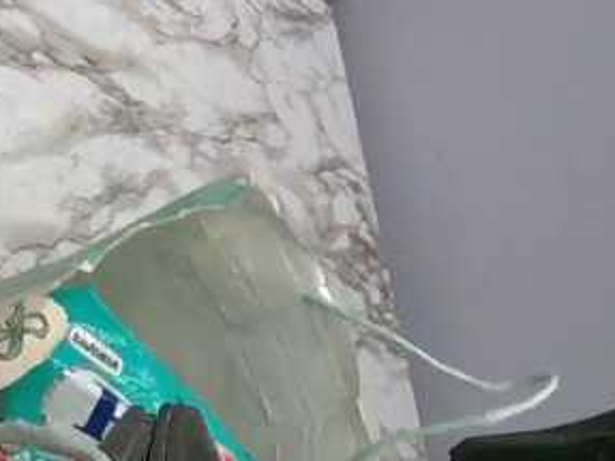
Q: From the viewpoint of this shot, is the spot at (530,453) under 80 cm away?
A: yes
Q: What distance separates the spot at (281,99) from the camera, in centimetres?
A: 89
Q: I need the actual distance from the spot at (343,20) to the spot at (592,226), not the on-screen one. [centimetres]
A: 41
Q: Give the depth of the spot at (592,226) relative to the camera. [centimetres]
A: 89
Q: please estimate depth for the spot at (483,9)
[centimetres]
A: 100
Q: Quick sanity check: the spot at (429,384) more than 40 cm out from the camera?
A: yes
